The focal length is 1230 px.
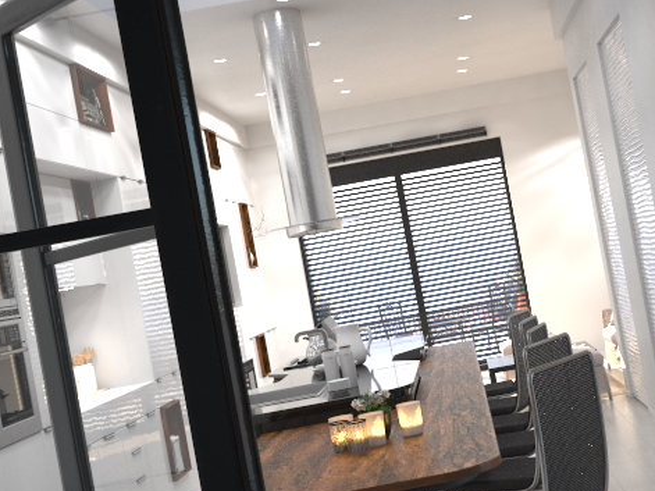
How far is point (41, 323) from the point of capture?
81.5 inches

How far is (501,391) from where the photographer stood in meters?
8.53

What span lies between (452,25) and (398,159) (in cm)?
439

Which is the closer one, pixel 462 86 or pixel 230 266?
pixel 230 266

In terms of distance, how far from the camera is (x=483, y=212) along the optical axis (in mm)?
14658

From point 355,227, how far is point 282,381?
7.67 m

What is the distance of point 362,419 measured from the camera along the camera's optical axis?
15.3 ft

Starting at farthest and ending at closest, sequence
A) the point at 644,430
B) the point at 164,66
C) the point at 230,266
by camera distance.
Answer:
the point at 230,266
the point at 644,430
the point at 164,66

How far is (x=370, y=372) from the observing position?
6917 mm

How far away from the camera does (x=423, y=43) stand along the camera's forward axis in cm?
1105

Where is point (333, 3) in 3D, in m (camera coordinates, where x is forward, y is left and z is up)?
(8.79, -0.04, 1.72)

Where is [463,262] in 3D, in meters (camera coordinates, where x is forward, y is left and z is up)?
(14.85, -1.65, -0.20)

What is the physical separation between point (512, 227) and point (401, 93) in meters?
2.10

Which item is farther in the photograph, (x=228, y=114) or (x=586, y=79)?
(x=228, y=114)

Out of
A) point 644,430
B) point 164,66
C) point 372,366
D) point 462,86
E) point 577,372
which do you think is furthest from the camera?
point 462,86

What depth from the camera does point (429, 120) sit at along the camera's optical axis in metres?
14.5

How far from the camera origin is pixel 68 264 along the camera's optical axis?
206 cm

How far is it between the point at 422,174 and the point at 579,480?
10.7 meters

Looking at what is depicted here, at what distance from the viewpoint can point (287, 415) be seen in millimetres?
5831

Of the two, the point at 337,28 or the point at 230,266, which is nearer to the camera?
the point at 337,28

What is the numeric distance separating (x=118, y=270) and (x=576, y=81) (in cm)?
848

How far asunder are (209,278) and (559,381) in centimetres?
259

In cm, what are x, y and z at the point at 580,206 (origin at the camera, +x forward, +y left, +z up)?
(1433, -298, 46)
